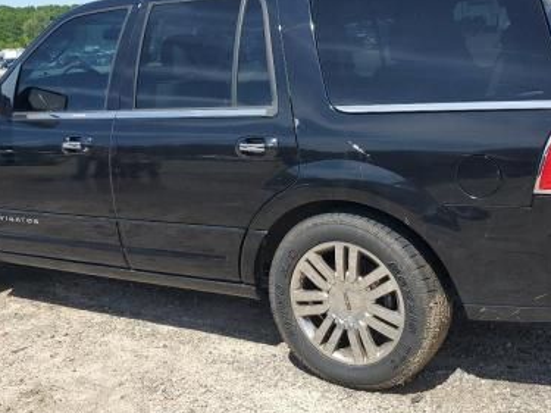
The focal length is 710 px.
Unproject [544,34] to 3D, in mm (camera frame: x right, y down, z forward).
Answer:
(1028, -658, 2666)

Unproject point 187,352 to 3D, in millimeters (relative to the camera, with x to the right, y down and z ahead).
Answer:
(-467, 771, 3832)

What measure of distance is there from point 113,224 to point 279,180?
3.64 feet

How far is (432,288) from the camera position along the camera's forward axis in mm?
3010

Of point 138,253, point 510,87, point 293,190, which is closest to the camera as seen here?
point 510,87

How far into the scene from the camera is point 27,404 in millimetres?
3391

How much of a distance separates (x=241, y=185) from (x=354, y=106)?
0.68 m

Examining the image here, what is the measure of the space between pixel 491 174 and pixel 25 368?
2.57 metres

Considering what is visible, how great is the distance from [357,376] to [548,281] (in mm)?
958

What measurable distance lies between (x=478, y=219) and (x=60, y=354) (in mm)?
2379

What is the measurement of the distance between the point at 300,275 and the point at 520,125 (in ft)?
3.97

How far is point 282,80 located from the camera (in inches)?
128

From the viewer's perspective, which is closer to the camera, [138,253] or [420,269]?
[420,269]

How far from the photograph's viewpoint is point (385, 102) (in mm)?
2999

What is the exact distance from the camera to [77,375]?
3.66 metres

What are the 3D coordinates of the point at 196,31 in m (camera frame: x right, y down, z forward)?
(-0.40, -0.89, 3.58)

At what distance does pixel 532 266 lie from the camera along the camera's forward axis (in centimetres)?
278

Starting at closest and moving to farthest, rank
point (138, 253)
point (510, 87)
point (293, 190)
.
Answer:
point (510, 87)
point (293, 190)
point (138, 253)

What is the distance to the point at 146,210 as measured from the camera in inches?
147

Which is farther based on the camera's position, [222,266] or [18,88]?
[18,88]

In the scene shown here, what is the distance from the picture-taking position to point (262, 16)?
132 inches

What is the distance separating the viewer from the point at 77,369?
3722 millimetres
